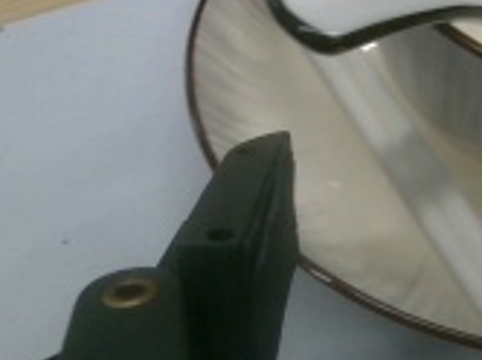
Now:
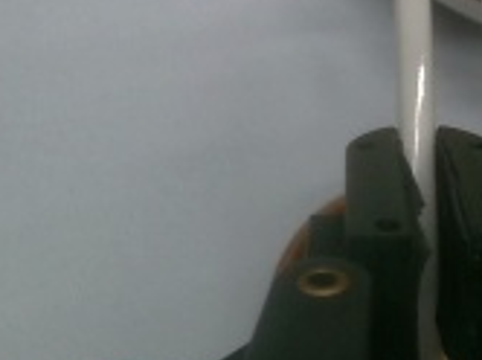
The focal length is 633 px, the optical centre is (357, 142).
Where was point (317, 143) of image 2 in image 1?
out of view
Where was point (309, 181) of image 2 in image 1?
out of view
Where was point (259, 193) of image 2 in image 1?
out of view
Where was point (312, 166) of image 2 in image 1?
out of view
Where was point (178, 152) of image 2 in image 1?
out of view
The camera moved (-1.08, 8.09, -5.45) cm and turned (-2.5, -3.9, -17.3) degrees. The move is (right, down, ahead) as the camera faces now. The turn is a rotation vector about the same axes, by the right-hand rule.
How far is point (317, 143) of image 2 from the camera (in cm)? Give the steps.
In image 1: out of view, so can't triangulate
Estimated depth ≈ 17.7 cm
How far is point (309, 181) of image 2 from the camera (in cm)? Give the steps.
In image 1: out of view, so can't triangulate
Estimated depth ≈ 17.0 cm
